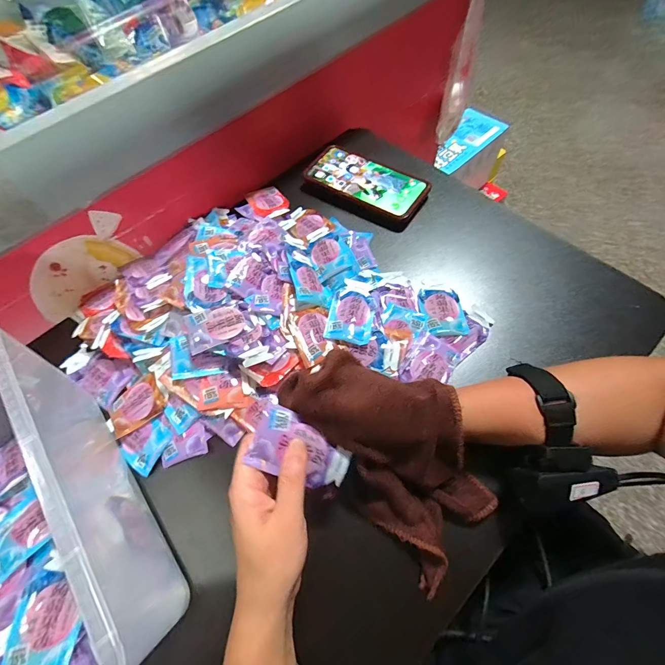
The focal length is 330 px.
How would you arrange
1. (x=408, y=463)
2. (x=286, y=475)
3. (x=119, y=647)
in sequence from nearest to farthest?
(x=119, y=647)
(x=286, y=475)
(x=408, y=463)

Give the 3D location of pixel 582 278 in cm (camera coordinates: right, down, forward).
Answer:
(28.6, -6.2, 38.1)

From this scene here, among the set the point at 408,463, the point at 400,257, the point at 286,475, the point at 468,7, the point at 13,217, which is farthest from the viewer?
the point at 468,7

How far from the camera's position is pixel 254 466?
246 mm

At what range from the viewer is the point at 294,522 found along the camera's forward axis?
0.227 m

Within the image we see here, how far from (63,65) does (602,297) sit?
915 millimetres

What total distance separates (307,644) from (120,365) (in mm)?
324

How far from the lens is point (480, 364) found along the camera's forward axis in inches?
13.45

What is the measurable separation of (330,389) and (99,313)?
0.307 m

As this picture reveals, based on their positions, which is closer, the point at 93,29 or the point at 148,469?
the point at 148,469

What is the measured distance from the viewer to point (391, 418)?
0.252 m

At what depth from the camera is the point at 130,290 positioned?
393 mm

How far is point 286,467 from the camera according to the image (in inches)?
9.41

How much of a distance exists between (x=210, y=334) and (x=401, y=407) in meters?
0.200

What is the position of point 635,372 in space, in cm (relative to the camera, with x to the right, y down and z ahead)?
(24.7, 3.2, 27.1)

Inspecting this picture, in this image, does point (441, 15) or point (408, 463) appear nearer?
point (408, 463)

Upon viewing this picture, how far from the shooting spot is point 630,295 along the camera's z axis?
370 millimetres

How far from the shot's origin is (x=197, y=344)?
0.328 m

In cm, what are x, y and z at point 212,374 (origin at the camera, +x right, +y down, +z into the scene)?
(-12.3, 4.3, 34.0)

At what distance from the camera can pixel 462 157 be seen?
0.951m

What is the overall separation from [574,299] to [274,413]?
0.350 meters

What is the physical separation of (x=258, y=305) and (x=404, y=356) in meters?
0.164
